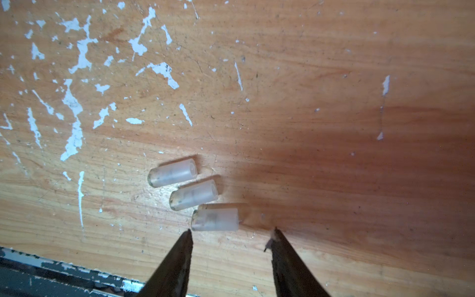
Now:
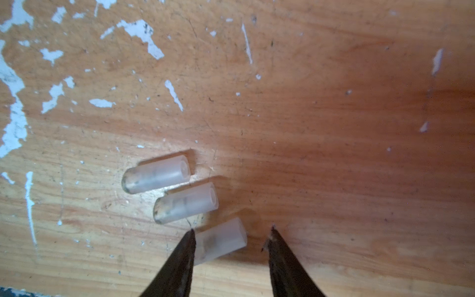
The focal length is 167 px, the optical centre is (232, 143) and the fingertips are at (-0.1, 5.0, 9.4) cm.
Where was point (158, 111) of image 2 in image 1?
[174, 126]
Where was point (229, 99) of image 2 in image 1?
[225, 116]
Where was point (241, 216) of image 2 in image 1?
[236, 207]
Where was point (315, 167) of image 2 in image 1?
[293, 168]
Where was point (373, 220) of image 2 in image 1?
[344, 212]
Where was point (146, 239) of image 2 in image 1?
[163, 224]
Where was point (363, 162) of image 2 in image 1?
[332, 164]
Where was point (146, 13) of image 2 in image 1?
[167, 57]
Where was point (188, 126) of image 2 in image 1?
[196, 137]
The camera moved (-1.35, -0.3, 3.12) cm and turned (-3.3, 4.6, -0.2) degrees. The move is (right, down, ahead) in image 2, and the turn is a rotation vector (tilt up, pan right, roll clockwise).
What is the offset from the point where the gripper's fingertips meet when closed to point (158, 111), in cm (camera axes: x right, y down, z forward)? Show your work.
Match in image 1: (174, 126)
Lens distortion: small
Corrected for the turn = (174, 126) rotated by (3.3, -4.6, 0.2) degrees = (158, 115)
Shift in y = 115 - 111 = 4 px, too small to triangulate
Estimated depth: about 10.3 cm
Right of the camera: about -4.5 cm
Down from the camera: about -1.8 cm
Offset = (right, down, depth) - fingertips = (-4.5, -1.8, 10.3) - (-0.1, 5.0, 9.4) = (-4.4, -6.8, 0.9) cm
Would closing now pinch that exact spot? no
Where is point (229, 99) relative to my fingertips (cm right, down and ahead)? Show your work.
Match in image 1: (225, 116)
Lens distortion: small, but non-square pixels can throw off triangulation
Estimated depth: about 9.9 cm
Right of the camera = (x - centre x) * depth / focal length = (229 - 232) * 9.9 / 167 = -0.2 cm
Down from the camera = (y - centre y) * depth / focal length = (99 - 143) * 9.9 / 167 = -2.6 cm
Offset = (right, down, depth) - fingertips = (-0.2, -2.6, 9.9) - (-0.1, 5.0, 9.4) = (-0.1, -7.6, 0.5) cm
Would closing now pinch that exact spot? no
